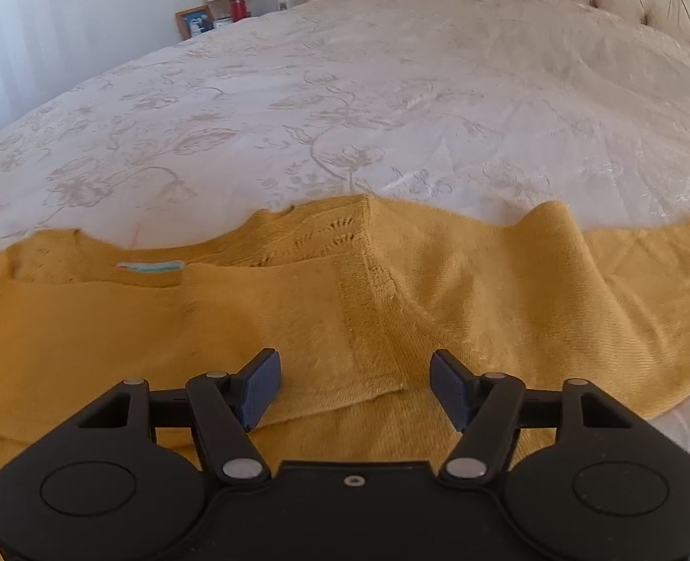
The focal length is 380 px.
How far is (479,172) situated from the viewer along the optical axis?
26.9cm

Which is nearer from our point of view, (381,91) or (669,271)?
(669,271)

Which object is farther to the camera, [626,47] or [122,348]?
[626,47]

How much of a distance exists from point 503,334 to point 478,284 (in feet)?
0.11

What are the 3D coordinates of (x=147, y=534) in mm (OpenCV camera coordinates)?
(-28, 36, 39)

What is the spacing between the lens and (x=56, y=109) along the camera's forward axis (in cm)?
48.8

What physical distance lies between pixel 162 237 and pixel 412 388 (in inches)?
7.51

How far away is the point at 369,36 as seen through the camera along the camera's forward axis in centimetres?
61.2

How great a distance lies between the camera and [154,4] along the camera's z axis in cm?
107.9

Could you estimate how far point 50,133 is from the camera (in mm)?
434

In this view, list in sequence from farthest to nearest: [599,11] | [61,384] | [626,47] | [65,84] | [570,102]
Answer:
1. [65,84]
2. [599,11]
3. [626,47]
4. [570,102]
5. [61,384]

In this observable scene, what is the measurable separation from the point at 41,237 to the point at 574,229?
0.39 m

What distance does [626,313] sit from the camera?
16.2 centimetres

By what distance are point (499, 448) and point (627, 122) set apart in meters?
0.48

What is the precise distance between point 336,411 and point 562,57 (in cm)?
69.5

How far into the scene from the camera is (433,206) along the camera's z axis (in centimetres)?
23.9

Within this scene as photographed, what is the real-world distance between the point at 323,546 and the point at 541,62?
0.71 m

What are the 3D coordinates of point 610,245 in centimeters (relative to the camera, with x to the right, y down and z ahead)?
(17.3, -2.2, 20.3)

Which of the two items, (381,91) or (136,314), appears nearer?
(136,314)

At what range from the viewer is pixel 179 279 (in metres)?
0.21

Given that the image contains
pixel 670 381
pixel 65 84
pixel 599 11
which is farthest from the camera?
pixel 65 84

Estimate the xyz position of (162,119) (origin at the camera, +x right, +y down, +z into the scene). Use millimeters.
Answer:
(-221, -191, 387)

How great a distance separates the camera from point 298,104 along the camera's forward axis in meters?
0.38
